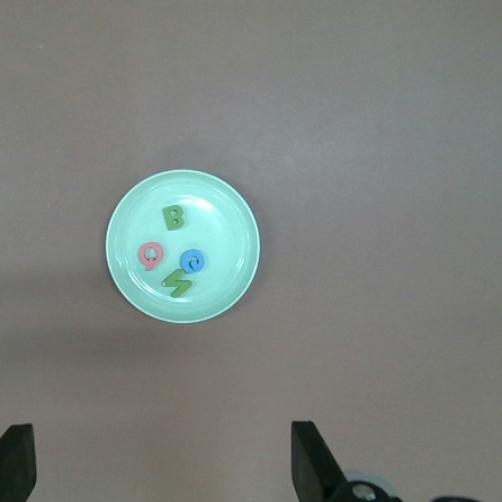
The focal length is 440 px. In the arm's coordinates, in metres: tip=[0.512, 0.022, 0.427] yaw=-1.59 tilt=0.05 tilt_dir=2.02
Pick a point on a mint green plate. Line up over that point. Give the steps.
Mint green plate: at (182, 233)
Where the gripper would land: (194, 273)
Gap right in the picture: about -0.015 m
Gap up in the picture: about 0.053 m
Picture right, in the arm's axes = (cos(yaw), sin(yaw)) = (cos(-1.59), sin(-1.59)) = (-0.019, -1.000)
Picture up, in the arm's axes = (-sin(yaw), cos(yaw)) = (1.000, -0.019)
Move = gap right * picture right + gap up * picture up = -0.015 * (-0.019, -1.000) + 0.053 * (1.000, -0.019) = (0.053, 0.014) m
Target = tip + move = (0.512, 0.022) + (0.053, 0.014) = (0.565, 0.036) m
Length of the move = sqrt(0.053^2 + 0.014^2) = 0.055 m
Already lined up (within 0.02 m)? 0.055 >= 0.02, so no
